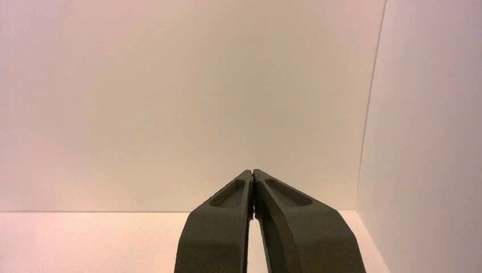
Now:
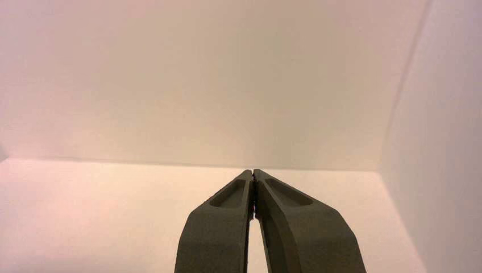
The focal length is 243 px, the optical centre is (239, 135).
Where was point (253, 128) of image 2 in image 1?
[234, 173]
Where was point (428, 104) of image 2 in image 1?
[388, 146]
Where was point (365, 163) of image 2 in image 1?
[343, 203]
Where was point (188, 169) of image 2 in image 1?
[172, 218]
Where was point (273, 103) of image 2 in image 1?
[252, 150]
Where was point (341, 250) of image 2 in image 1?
on the gripper
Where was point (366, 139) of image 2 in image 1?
[341, 179]
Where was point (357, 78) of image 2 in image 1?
[325, 124]
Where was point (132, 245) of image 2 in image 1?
out of view
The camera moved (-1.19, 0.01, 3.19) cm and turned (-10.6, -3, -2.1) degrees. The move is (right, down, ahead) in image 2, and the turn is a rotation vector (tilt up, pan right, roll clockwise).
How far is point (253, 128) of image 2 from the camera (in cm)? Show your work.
Same point in image 1: (234, 173)
Lens distortion: small
Corrected for the turn = (234, 173) rotated by (10.6, 3, 2.1) degrees = (246, 128)
Disparity in x = 246 - 253 = -7 px, too small to triangulate
Estimated depth ~ 51.2 cm
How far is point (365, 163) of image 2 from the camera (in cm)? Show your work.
Same point in image 1: (343, 203)
Lens distortion: small
Corrected for the turn = (343, 203) rotated by (10.6, 3, 2.1) degrees = (353, 161)
Disparity in x = 353 - 365 = -12 px
Pixels from centre = 353 - 239 = 114 px
Depth = (focal length * move right - pixels from centre * move ahead) / disparity = (243 * (-1.19) - 114 * 3.19) / (-12) = (-289.17 - 363.66) / (-12) = -652.83 / (-12) = 54.4 cm
